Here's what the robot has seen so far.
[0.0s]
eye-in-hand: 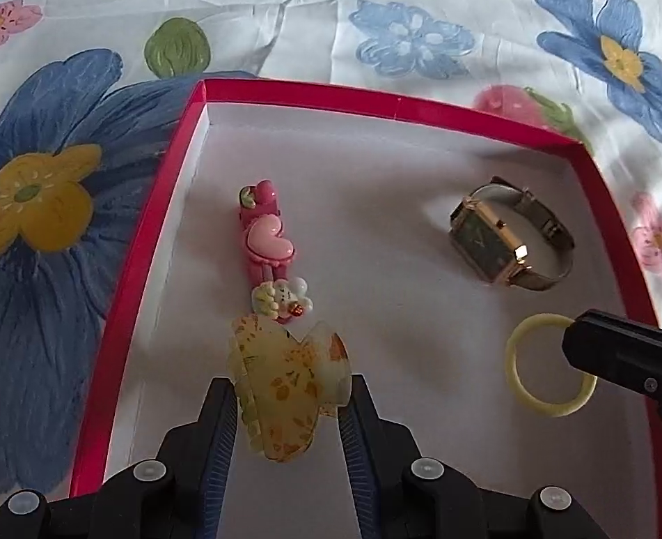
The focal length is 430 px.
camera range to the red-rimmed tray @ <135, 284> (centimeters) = 13
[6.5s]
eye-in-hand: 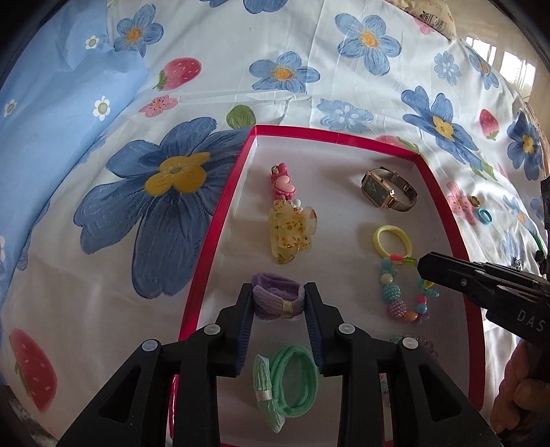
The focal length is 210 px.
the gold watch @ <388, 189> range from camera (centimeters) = 18
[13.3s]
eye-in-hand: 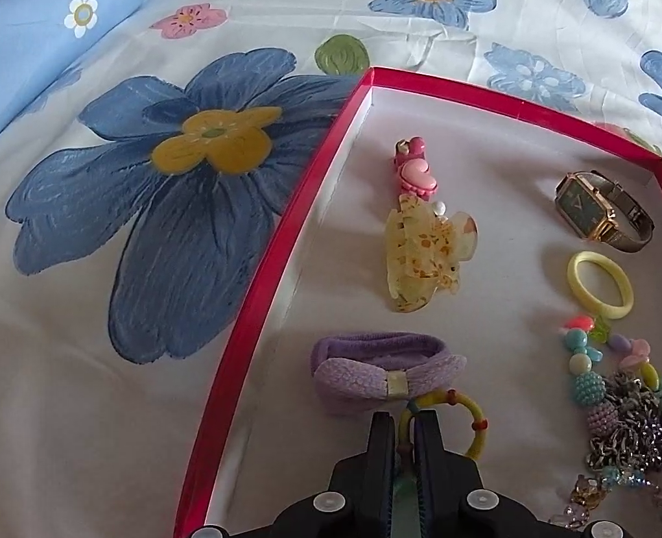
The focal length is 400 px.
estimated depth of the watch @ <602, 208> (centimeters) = 17
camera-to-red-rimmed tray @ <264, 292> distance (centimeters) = 14
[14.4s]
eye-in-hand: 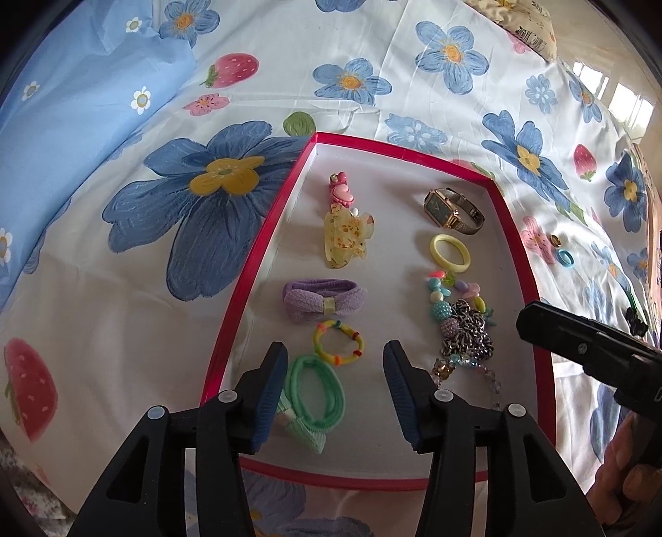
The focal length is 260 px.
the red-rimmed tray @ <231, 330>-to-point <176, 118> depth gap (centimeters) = 16
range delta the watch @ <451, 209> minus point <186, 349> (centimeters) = 5
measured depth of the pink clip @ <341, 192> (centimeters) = 21
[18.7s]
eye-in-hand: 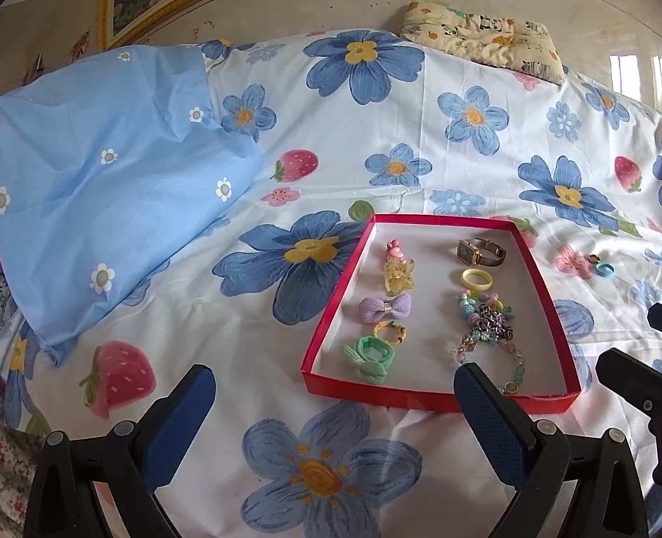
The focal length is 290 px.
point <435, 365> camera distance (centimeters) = 22
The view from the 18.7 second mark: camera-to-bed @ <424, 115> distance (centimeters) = 57
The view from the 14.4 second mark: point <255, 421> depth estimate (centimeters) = 7
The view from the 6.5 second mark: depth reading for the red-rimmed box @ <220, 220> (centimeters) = 15
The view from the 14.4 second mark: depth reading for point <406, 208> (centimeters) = 23
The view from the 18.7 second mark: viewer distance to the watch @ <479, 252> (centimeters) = 35
